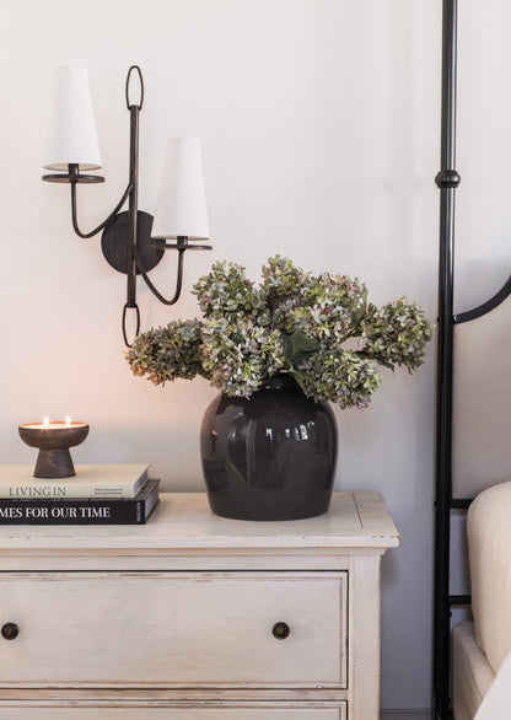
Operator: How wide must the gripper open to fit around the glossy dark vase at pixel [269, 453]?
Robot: 25.1 cm wide.
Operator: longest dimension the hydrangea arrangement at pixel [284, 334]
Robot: I'd guess 49.5 cm.
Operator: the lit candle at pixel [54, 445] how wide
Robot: That'd be about 10.5 cm.
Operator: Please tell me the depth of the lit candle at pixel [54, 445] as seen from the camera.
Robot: Roughly 223.1 cm from the viewpoint.
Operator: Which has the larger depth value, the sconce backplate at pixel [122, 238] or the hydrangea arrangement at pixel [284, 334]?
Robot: The sconce backplate is more distant.
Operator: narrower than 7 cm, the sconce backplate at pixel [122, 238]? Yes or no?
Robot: No.
